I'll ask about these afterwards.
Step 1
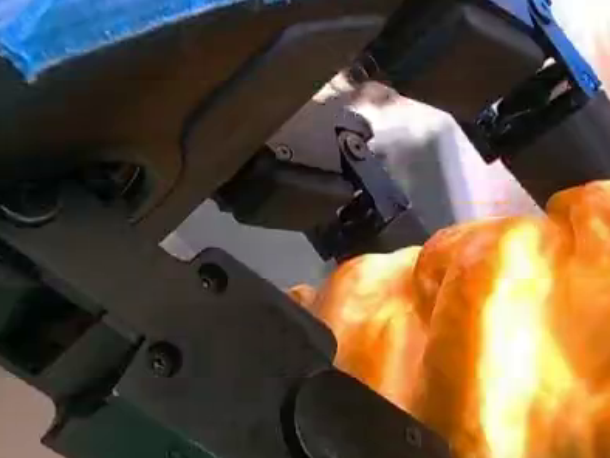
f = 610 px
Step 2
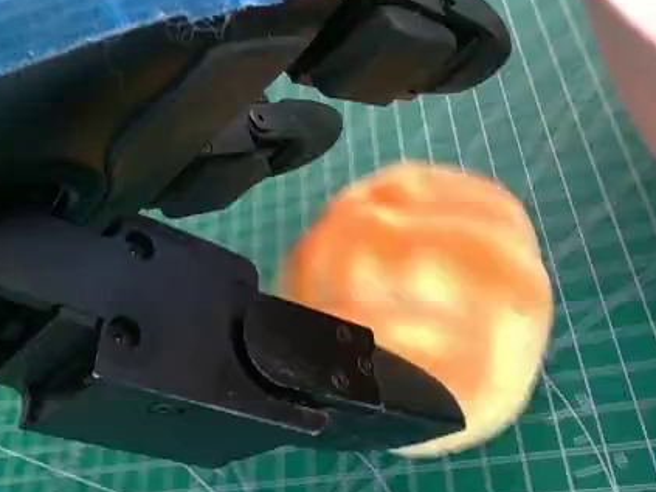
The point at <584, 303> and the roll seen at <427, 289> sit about two inches from each other.
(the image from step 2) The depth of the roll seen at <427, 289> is six inches.
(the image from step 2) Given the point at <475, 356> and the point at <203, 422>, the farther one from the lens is the point at <475, 356>.
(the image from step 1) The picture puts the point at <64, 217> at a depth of three inches.
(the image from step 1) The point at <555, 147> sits four inches from the camera.
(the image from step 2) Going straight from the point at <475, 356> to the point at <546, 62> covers five inches.
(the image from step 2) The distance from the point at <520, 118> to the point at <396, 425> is six inches.
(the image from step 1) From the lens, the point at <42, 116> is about two inches away.
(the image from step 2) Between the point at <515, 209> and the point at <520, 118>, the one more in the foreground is the point at <515, 209>.
